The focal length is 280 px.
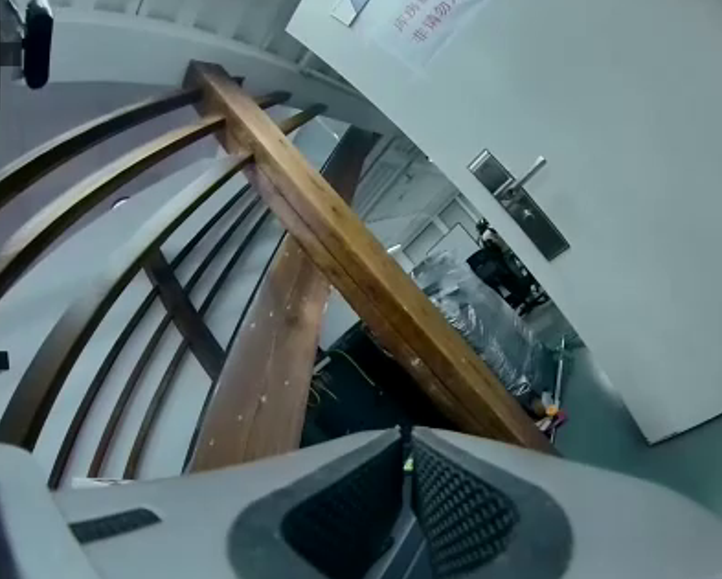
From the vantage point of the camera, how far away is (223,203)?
2674 mm

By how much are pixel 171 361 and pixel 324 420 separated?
131.5cm

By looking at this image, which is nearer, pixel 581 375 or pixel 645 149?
pixel 645 149

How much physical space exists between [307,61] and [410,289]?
1531 mm

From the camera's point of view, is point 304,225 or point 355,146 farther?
point 355,146

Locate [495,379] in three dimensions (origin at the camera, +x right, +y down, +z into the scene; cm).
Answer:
(45.3, 31.0, 84.8)

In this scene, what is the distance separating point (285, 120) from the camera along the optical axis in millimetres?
1266

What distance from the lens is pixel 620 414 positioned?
825mm

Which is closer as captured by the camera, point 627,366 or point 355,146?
point 627,366

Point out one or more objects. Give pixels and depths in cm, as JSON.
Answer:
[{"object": "lock plate", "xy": [522, 214], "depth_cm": 62.5}]

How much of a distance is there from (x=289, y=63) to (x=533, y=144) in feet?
5.111

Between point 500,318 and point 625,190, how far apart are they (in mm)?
1058

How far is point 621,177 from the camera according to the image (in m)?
0.459

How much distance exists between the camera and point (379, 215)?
419.7 centimetres

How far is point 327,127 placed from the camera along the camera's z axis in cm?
325.4

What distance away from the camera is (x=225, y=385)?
1.815 feet

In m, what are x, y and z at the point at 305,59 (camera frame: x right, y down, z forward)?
(-0.369, -1.359, 1.402)

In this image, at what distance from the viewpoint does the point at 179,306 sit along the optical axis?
1.895 metres
